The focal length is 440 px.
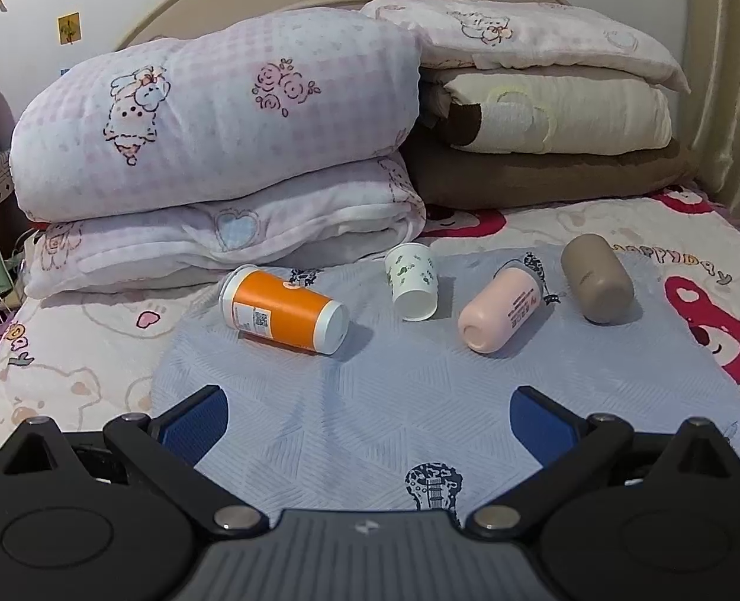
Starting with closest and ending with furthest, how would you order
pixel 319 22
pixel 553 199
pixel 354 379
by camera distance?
pixel 354 379
pixel 319 22
pixel 553 199

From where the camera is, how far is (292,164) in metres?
0.567

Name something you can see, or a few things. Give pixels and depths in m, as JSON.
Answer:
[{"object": "orange paper cup", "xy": [283, 311], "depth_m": 0.471}, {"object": "pink cup", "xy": [501, 309], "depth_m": 0.455}, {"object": "pale blue mat", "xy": [418, 394], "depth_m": 0.441}, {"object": "taupe cup", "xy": [595, 277], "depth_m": 0.473}]

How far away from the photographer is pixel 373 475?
37.1 centimetres

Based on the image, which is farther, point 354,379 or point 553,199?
point 553,199

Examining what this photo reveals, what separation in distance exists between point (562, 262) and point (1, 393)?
2.621 ft

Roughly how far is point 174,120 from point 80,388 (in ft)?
1.206

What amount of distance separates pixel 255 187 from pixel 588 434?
1.888 feet

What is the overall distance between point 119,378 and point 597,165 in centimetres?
86.1

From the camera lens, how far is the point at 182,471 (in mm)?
73

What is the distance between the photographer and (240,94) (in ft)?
1.616

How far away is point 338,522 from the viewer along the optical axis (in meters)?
0.061

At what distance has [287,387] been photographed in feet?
1.499

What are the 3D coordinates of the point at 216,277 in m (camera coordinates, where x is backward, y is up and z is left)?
(-0.640, 0.035, 0.232)

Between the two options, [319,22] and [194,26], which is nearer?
[319,22]

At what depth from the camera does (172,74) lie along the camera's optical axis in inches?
19.37

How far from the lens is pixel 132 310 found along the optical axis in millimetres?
598

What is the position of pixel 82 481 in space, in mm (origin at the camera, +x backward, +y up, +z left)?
(-61, -32, 50)
